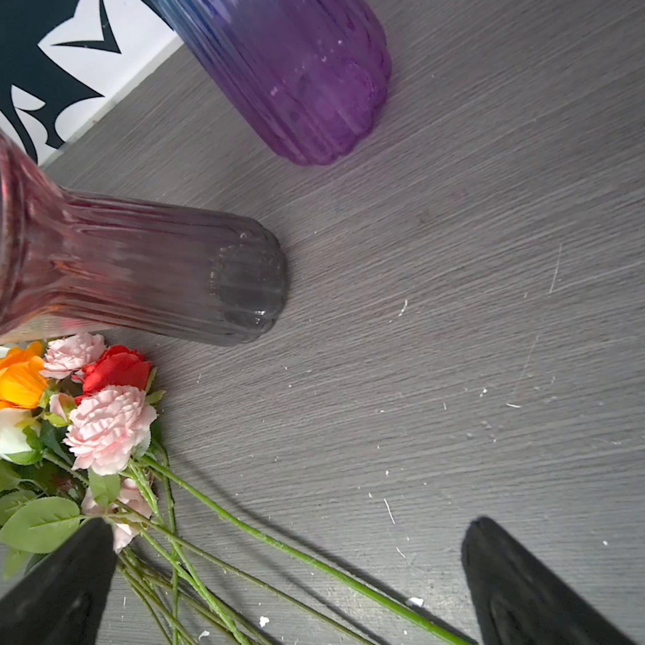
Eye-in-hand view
Suppose the image is mirrored top-to-bottom; is the red rose at <123, 368> then positioned lower in it than the leaf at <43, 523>?
Yes.

If every pixel's x were replaced by width minus x, which side would the leaf land on, right or left?
Right.

In a list sorted by decreasing x-coordinate, would an object exactly at the image centre come after or before the leaf?
Before.

Cropping away the half of the image with the orange rose at <12, 383>, which half would be kept, left or right?
Right.

Between the orange rose at <12, 383> and the red rose at <123, 368>, which has the larger pixel column number, counting from the image's left edge: the orange rose at <12, 383> or the red rose at <123, 368>?
The red rose.

Sharing only one half of the picture, left or right, which half would mostly show the red rose at <123, 368>?
Left.

